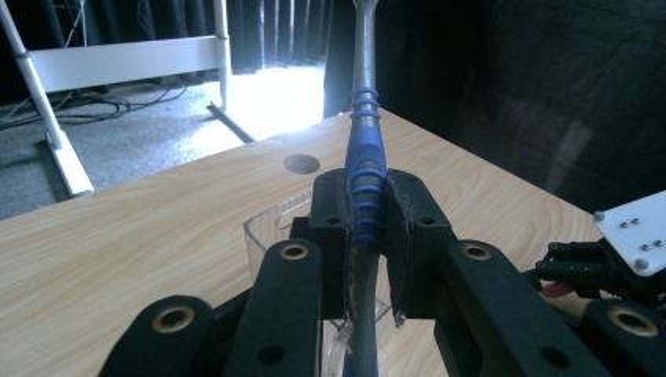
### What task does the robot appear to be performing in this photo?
The robot appears to be holding a toothbrush above a clear plastic container.

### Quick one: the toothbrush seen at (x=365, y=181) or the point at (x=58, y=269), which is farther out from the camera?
the point at (x=58, y=269)

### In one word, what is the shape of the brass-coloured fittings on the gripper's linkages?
Round

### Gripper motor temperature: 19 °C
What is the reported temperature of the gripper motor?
19 °C

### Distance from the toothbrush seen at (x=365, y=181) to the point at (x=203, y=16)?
85.7 in

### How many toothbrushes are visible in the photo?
There is one toothbrush visible.

